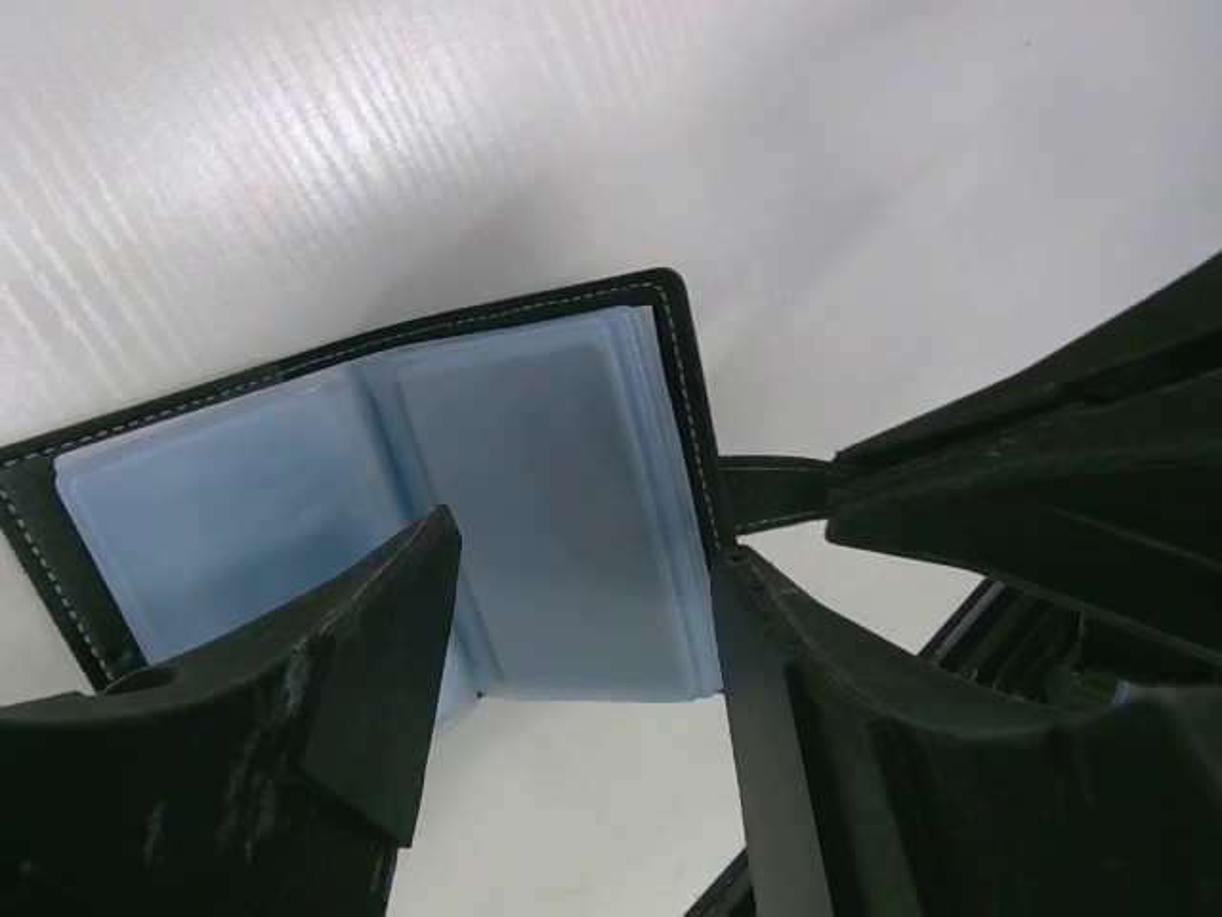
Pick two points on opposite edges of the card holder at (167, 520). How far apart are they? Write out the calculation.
True size ~ 13.4 cm
Opposite edges: (51, 608), (719, 474)
Size in pixels = sqrt((719 - 51)**2 + (608 - 474)**2) = 681 px
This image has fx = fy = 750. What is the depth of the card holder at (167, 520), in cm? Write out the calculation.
Distance = focal length * true size / size in pixels = 750 * 13.4 / 681 = 14.8 cm
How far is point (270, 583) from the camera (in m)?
0.158
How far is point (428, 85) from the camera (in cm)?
17.7
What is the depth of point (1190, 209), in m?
0.437
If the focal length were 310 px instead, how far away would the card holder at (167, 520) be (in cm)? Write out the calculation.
Distance = focal length * true size / size in pixels = 310 * 13.4 / 681 = 6.1 cm
